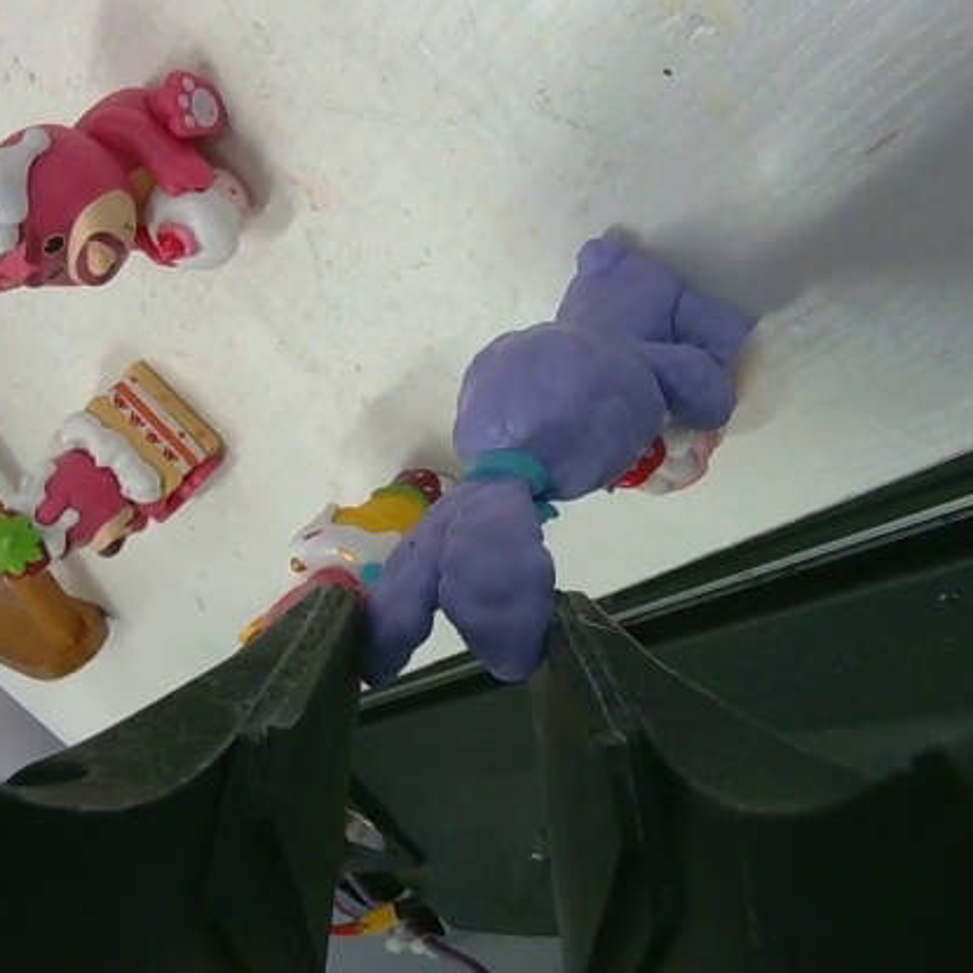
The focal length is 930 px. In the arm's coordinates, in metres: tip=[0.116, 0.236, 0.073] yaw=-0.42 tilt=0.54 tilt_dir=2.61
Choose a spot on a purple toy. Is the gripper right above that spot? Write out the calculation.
Purple toy: at (563, 416)
Where the gripper would land: (609, 328)
Offset right in the picture ≈ 0.013 m (measured in the arm's xy plane; from this camera angle, the point appears left of the landing spot)
Offset up in the picture ≈ 0.025 m (measured in the arm's xy plane; from this camera angle, the point appears below the landing spot)
Picture right, in the arm's axes = (cos(yaw), sin(yaw)) = (cos(-0.42), sin(-0.42)) = (0.913, -0.408)
Picture up, in the arm's axes = (-sin(yaw), cos(yaw)) = (0.408, 0.913)
Move = offset right × picture right + offset up × picture up = 0.013 × (0.913, -0.408) + 0.025 × (0.408, 0.913) = (0.022, 0.018) m
Target = tip + move = (0.116, 0.236) + (0.022, 0.018) = (0.138, 0.254) m
Length of the move = √(0.022² + 0.018²) = 0.028 m
Lined up (within 0.02 m)? 0.028 ≥ 0.02, so no
